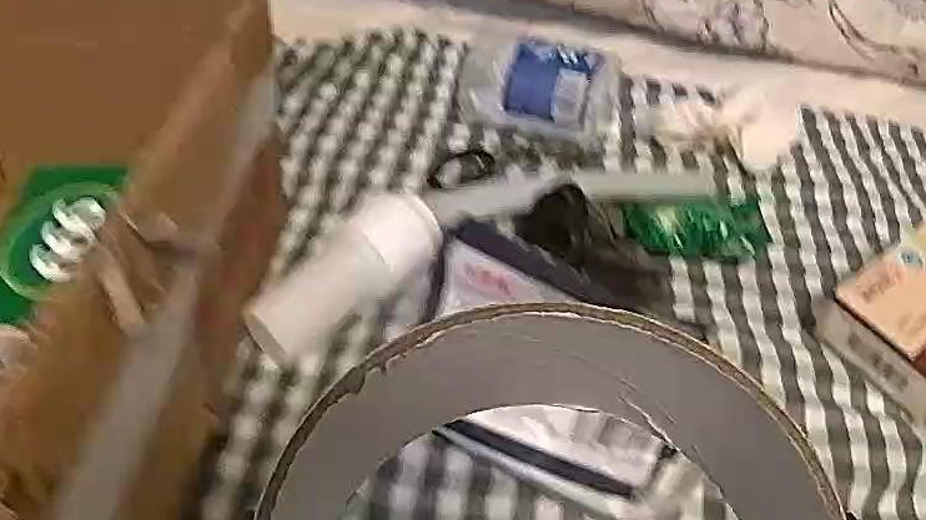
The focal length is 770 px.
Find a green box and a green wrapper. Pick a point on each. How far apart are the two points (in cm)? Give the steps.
Green box: at (60, 211), depth ~ 25.8 cm
Green wrapper: at (733, 233), depth ~ 38.3 cm
Offset across the image ~ 28.7 cm
Depth offset = 38.3 - 25.8 = 12.5 cm
Total distance = sqrt(offset across the image**2 + depth offset**2) = sqrt(28.7**2 + 12.5**2) = 31.3 cm
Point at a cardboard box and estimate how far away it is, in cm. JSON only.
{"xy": [920, 312], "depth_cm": 34.2}
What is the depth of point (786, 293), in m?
0.390
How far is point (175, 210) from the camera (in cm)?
20.4
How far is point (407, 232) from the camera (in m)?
0.346
